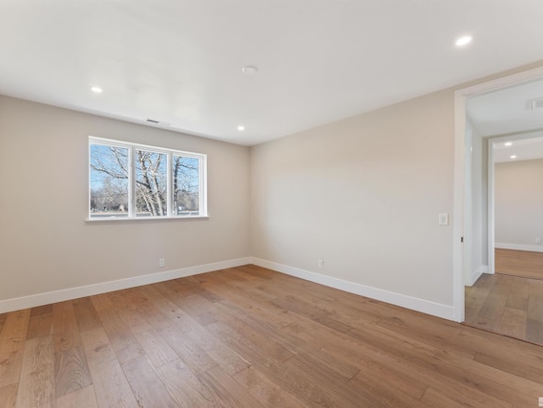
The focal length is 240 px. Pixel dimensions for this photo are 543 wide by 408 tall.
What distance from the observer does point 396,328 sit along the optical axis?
8.36 ft

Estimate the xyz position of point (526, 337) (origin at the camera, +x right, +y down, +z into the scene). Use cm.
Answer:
(245, 128, 235)

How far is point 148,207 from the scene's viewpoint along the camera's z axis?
4.16 m

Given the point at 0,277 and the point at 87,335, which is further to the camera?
the point at 0,277

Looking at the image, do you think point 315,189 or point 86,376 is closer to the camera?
point 86,376

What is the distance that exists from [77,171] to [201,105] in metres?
1.99

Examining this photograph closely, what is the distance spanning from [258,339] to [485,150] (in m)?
5.23

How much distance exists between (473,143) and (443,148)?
79.4 inches

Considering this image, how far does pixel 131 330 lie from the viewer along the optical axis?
2539mm

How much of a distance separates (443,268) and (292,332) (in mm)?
1860

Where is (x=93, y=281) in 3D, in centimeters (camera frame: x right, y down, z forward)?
(-256, 111, 353)

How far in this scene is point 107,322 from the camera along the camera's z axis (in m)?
2.70

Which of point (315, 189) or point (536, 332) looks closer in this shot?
point (536, 332)

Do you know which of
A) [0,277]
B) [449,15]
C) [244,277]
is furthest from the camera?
[244,277]

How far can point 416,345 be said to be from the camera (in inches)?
87.8

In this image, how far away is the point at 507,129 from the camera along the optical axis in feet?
13.6

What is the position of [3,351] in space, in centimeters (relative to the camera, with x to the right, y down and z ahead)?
(-236, 129, 216)

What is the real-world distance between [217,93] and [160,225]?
2478 millimetres

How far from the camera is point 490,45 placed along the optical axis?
2.00 meters

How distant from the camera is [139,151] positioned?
408 cm

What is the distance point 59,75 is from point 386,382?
158 inches

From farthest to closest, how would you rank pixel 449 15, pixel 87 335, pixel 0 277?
pixel 0 277 → pixel 87 335 → pixel 449 15

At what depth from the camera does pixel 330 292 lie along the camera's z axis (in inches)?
142
